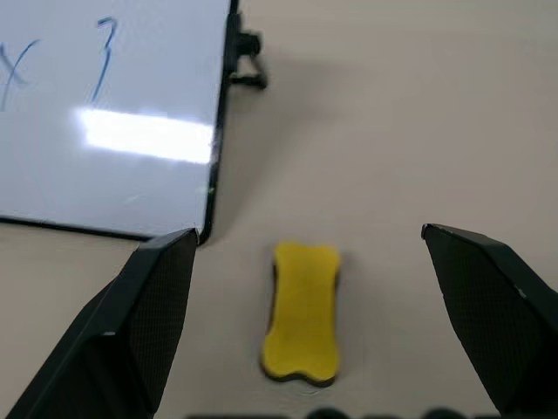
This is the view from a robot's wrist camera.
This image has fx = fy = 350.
Measured along its longest side, the eraser at <303, 314> is about 6.8 cm.
To fit around the eraser at <303, 314>, the fingers should spread 3.2 cm.
